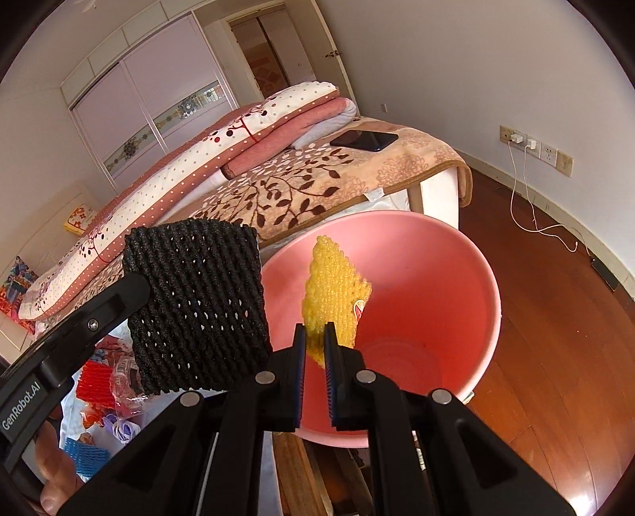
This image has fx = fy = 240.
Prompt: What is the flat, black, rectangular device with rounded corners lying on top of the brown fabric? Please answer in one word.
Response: Smartphone

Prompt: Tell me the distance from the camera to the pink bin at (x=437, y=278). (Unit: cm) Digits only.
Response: 23.8

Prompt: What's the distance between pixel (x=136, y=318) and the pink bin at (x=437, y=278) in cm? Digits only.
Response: 26.3

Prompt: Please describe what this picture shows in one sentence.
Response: A black gripper holds a yellow, bumpy-textured object in front of a round pink tub in a bedroom, with a black woven-textured item to the left and a bed covered with patterned bedding behind.

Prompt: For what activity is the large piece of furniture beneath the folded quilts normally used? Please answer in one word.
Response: Sleeping

